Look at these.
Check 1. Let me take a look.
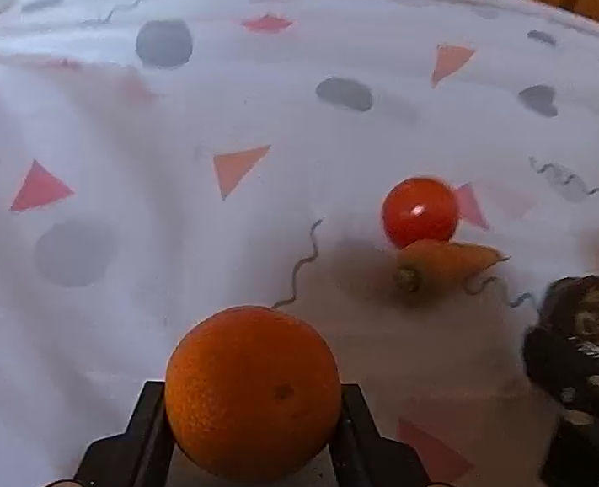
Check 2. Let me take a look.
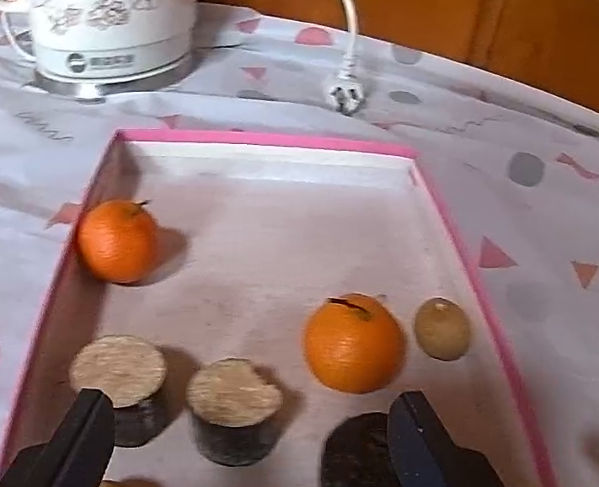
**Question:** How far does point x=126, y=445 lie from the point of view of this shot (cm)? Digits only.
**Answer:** 17.0

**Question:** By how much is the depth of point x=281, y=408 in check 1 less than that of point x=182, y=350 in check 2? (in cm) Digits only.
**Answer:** 11.6

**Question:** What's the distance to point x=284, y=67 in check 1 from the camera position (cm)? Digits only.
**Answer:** 26.9

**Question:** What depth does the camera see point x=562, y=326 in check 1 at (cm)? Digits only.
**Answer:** 16.6

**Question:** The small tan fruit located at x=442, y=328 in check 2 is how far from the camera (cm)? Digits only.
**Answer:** 21.8

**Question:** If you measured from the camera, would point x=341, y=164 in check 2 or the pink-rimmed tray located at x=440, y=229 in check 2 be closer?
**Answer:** pink-rimmed tray located at x=440, y=229 in check 2

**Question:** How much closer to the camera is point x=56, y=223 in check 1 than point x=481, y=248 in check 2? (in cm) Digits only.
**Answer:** 13.1

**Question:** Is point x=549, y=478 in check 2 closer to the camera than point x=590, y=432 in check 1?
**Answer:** no

